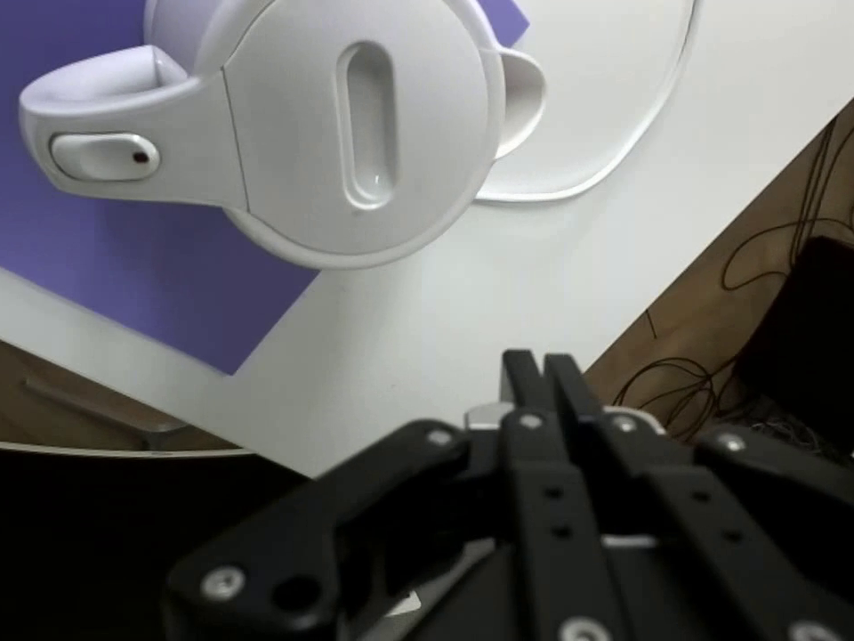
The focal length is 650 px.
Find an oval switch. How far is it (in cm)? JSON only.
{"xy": [106, 158], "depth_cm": 22.5}
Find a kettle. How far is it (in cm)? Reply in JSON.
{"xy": [422, 133], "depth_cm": 24.9}
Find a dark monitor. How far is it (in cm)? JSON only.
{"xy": [58, 544], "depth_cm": 103.0}
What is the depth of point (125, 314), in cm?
42.9
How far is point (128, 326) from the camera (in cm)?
43.3
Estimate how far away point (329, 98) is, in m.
0.228
